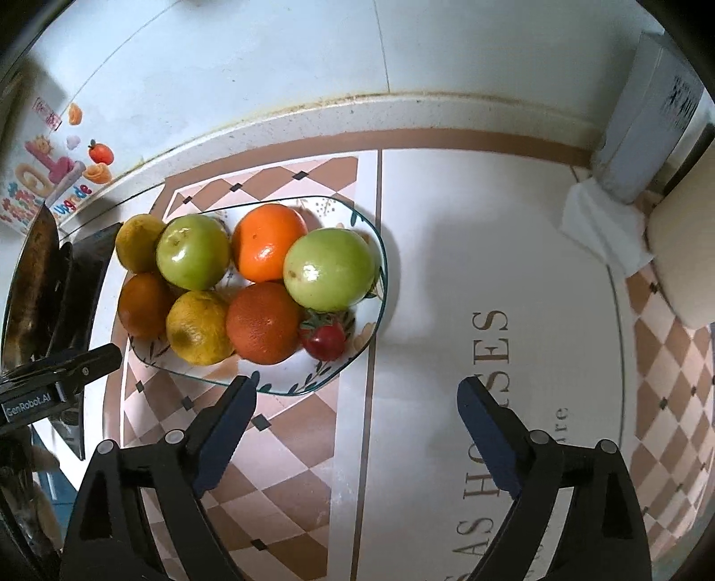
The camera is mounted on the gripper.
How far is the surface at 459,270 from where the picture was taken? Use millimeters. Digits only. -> 203
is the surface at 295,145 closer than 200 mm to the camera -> no
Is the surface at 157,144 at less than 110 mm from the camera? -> no
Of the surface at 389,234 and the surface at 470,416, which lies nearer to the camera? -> surface at 470,416
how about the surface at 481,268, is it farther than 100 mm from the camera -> yes
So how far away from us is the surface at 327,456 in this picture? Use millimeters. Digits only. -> 178
